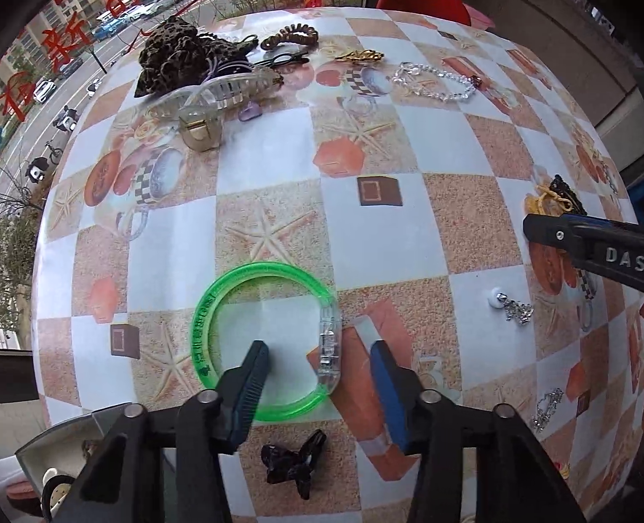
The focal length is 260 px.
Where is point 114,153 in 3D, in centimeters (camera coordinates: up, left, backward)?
(9.6, 17.5, -15.4)

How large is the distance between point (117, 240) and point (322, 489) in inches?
7.86

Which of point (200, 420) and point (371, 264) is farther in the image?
point (371, 264)

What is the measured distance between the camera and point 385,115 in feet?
0.535

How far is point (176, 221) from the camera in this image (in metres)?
0.139

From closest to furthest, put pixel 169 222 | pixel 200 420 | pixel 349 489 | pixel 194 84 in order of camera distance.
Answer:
pixel 200 420 < pixel 349 489 < pixel 169 222 < pixel 194 84

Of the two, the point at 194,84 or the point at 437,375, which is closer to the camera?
the point at 437,375

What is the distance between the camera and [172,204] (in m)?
0.142

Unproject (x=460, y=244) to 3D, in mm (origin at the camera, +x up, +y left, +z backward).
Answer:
(11, -82, -138)

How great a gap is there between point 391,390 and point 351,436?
0.173 ft

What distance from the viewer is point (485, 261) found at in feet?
0.444

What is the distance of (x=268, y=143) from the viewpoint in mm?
154

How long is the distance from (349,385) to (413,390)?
47 millimetres

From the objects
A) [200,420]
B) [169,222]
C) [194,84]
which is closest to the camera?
[200,420]

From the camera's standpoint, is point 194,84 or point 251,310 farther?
point 194,84

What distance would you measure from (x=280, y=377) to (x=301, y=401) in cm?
1.6

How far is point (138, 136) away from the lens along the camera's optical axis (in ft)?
0.518

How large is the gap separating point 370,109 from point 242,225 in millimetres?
123

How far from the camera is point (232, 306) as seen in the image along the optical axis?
12.7 cm

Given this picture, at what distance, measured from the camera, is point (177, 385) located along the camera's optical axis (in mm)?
115

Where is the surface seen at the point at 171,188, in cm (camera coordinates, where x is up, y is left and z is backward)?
(5.0, 9.8, -14.6)

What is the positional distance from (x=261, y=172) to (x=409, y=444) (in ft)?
0.502

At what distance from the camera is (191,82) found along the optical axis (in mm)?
166
